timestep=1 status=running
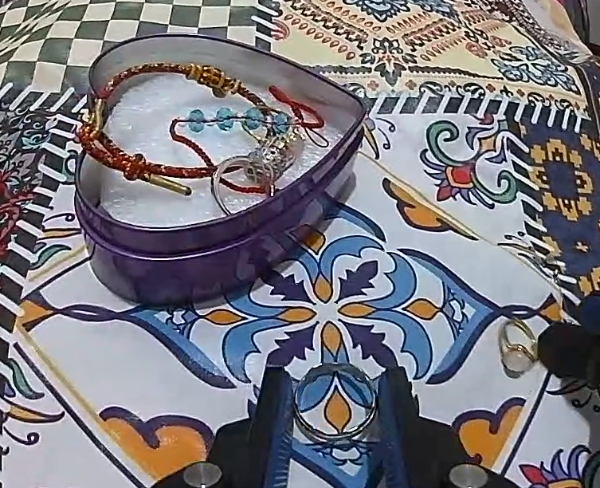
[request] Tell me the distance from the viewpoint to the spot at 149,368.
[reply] Somewhere near 12.5 centimeters.
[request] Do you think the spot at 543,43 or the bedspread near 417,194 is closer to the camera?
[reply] Looks like the bedspread near 417,194.
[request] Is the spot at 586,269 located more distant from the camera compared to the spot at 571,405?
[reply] Yes
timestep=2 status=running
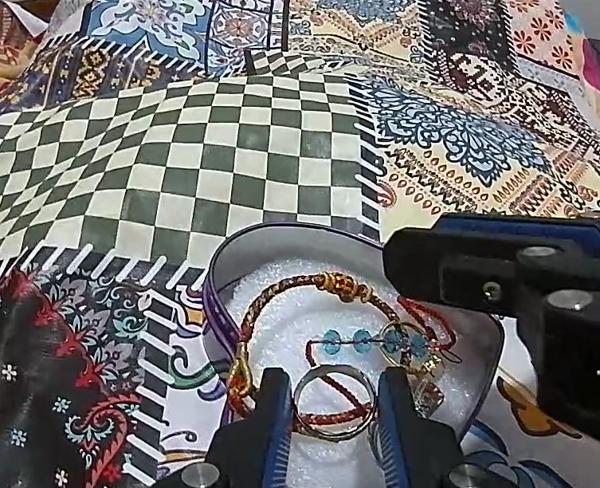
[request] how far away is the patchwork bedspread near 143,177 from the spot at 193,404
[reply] Best guess: 9.7 centimeters.
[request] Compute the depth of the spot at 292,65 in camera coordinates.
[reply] Its depth is about 39.6 centimeters.
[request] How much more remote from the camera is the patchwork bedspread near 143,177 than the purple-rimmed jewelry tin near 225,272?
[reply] The patchwork bedspread near 143,177 sits 4.6 centimeters further back.
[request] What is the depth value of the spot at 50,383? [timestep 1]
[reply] I'd say 11.9 centimeters.
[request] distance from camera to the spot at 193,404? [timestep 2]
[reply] It's about 15.5 centimeters away.
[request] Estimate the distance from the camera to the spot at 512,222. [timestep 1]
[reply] It's roughly 19.6 centimeters from the lens.
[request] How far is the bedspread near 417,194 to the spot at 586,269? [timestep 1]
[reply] Estimated: 8.1 centimeters.
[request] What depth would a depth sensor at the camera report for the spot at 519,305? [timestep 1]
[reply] Maybe 16.2 centimeters.
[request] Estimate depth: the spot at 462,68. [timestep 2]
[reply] 53.6 centimeters.
